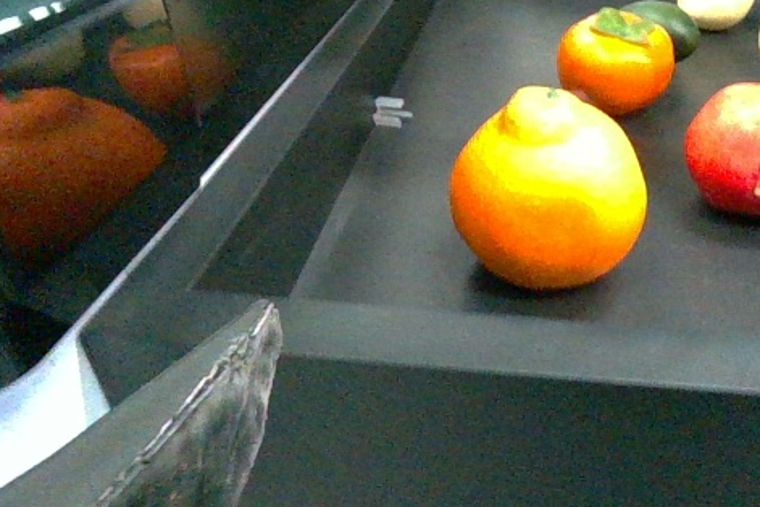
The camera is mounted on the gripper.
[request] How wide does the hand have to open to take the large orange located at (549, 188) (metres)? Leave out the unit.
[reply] 0.089
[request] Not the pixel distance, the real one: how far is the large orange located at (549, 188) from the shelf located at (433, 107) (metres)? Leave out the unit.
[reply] 0.262
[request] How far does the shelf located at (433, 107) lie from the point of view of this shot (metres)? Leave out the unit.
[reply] 0.515
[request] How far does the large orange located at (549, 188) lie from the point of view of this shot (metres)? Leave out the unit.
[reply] 0.270
